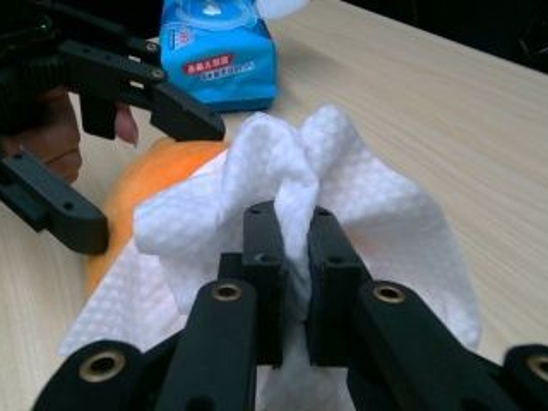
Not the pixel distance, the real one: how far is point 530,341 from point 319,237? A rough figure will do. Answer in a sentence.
A string stretched from point 530,341 to point 319,237 would measure 20 cm.
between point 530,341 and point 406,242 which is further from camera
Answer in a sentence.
When point 530,341 and point 406,242 are compared by camera distance, the farther is point 530,341.
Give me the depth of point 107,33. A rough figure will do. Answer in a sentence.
Seen from the camera, point 107,33 lies at a depth of 18 cm.
